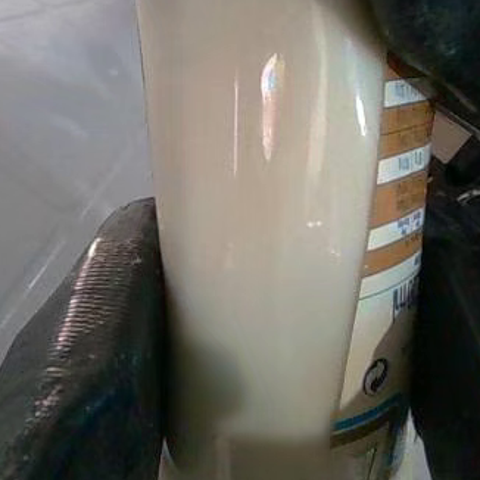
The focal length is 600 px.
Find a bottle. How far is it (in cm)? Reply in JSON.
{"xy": [270, 90], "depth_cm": 6.0}
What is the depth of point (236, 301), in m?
0.07
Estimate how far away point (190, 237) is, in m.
0.07
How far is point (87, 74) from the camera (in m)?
0.39
